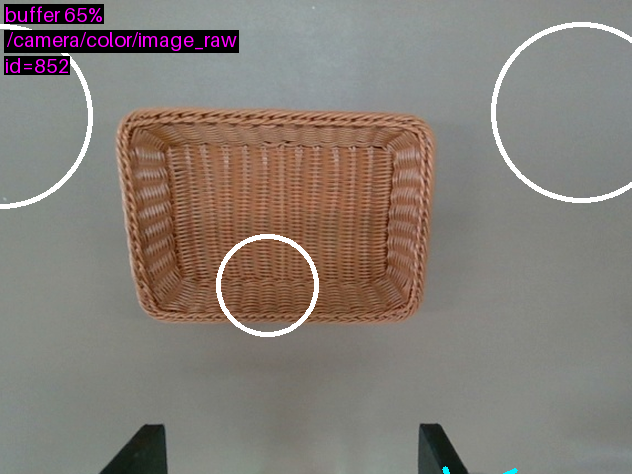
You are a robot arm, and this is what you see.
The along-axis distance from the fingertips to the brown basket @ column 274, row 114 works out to 307 mm.
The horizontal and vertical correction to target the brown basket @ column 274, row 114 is 39 mm left and 201 mm up.
